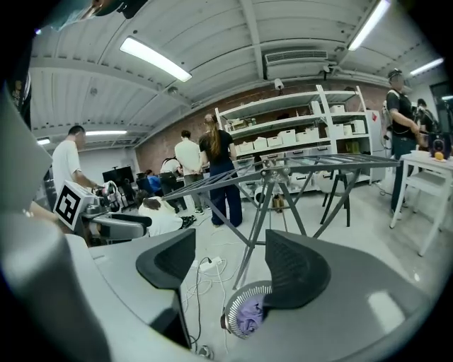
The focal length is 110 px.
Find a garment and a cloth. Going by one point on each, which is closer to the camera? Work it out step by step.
Garment: at (222, 158), depth ~ 118.6 cm
Cloth: at (186, 150), depth ~ 188.3 cm
Depths: 118.6 < 188.3
Closer: garment
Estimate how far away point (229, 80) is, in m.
2.07
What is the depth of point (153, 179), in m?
2.50
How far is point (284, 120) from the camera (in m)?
1.56
